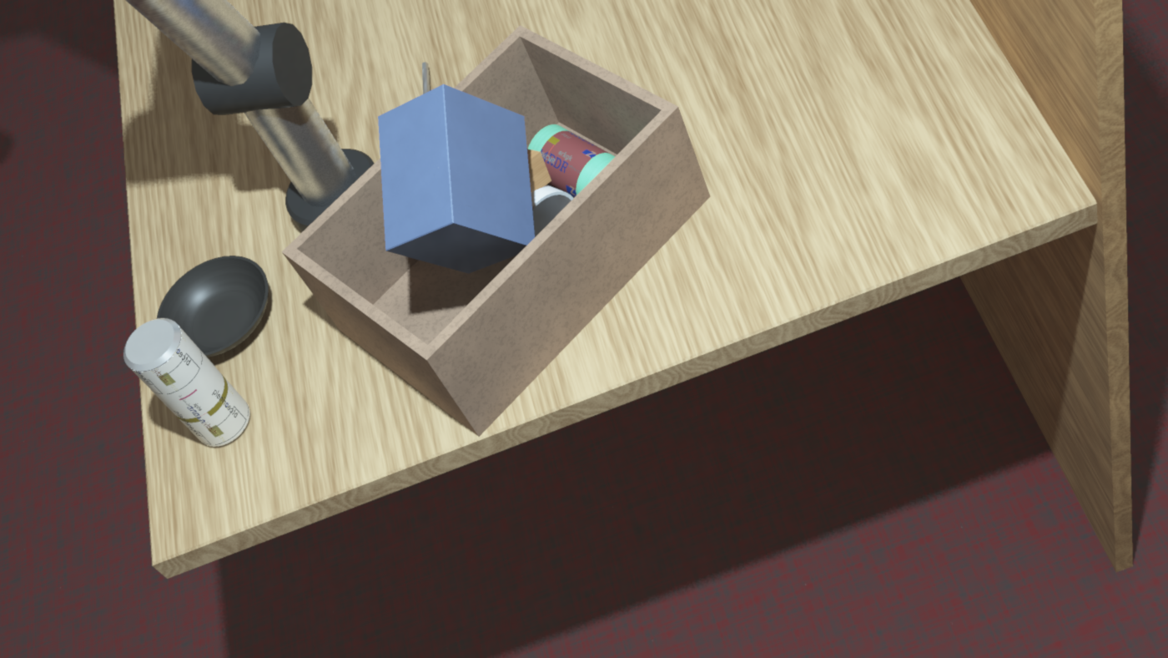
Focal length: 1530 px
the box at <455, 180> camera depth ... 1.21 m
camera depth of pixel <592, 139> ... 1.44 m
the box at <455, 180> → the can at <186, 382> length ... 0.29 m
range to pixel <870, 37> ... 1.42 m
farther one between pixel <138, 391> and the bowl at <218, 302> ... pixel <138, 391>
